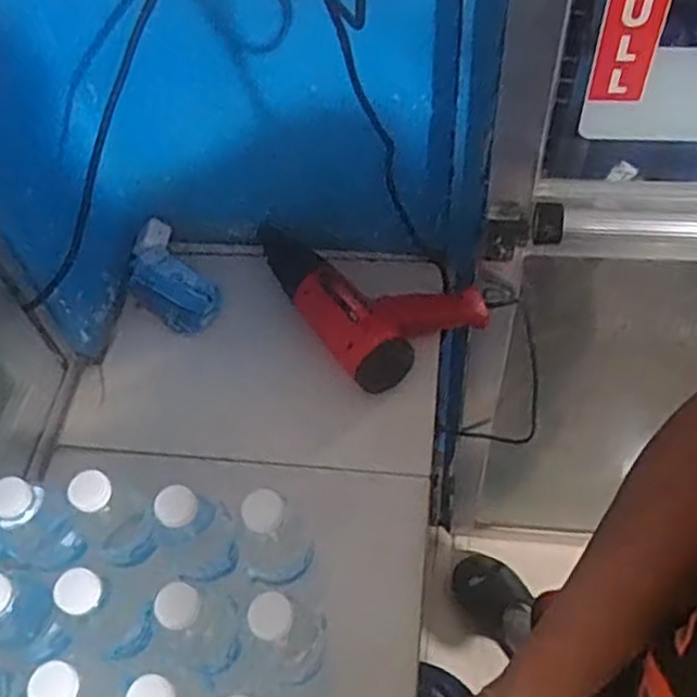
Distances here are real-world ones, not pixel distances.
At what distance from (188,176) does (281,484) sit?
1.356 ft

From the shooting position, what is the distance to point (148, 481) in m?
0.811

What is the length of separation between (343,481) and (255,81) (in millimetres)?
449

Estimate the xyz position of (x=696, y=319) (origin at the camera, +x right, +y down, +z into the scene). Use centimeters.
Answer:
(99.5, -8.2, 212.6)

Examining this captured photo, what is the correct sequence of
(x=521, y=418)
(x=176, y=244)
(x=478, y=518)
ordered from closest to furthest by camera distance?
(x=176, y=244) < (x=521, y=418) < (x=478, y=518)

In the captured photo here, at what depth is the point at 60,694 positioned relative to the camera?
0.505 meters

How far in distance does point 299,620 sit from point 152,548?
16.6 cm

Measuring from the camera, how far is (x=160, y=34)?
77.5 centimetres

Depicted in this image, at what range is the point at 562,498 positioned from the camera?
1612 millimetres

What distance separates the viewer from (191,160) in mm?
931

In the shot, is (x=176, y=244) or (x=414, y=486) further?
(x=176, y=244)

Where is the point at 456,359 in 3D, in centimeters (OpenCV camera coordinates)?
(17.3, 1.8, 119.4)

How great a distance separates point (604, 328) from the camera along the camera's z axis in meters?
2.117

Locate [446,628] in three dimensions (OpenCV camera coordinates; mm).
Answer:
(202, 574, 1521)

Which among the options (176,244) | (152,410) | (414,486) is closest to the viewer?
(414,486)

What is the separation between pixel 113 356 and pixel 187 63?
0.354m

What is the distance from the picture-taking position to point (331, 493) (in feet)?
2.654

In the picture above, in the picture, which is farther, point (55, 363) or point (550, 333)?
point (550, 333)

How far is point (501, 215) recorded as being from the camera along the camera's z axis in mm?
824

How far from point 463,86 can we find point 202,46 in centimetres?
27.5

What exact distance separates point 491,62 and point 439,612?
3.776 feet

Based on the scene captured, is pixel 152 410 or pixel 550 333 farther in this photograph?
pixel 550 333

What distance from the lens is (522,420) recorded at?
51.03 inches
